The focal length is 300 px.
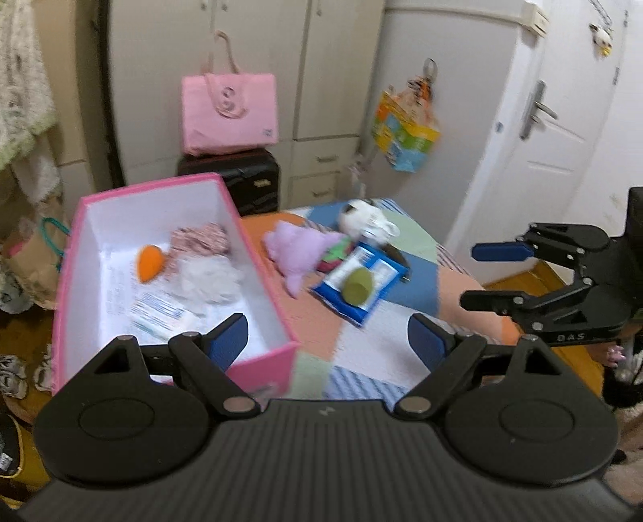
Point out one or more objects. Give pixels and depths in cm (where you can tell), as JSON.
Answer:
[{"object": "purple plush", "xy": [297, 249], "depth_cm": 39.4}, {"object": "blue packet", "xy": [378, 267]}, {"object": "patchwork bed", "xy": [322, 325], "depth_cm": 35.9}, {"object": "patterned cloth", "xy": [201, 239], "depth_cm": 37.5}, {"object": "open pink box", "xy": [261, 372], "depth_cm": 21.5}, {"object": "green sponge", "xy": [358, 286], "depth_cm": 35.2}]

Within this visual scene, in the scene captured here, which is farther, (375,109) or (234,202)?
(375,109)

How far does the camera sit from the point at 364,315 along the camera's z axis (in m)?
0.365

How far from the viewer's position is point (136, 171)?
0.905 m

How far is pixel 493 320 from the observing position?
0.401 metres

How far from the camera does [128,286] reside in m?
0.341

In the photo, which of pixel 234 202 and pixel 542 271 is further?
pixel 542 271

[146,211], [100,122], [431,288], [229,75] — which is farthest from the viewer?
[100,122]

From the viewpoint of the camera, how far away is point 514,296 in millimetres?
178

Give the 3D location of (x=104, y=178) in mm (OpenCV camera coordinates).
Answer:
(-942, -295, 1003)

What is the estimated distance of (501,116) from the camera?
71.9 centimetres

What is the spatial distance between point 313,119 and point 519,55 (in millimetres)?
839

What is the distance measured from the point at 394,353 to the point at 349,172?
114.3 cm

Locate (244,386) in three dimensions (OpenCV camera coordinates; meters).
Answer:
(-0.065, 0.112, 0.218)

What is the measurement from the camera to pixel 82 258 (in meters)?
0.271

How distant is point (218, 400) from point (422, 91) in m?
1.084

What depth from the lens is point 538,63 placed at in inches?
24.09

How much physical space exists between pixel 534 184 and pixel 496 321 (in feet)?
3.024
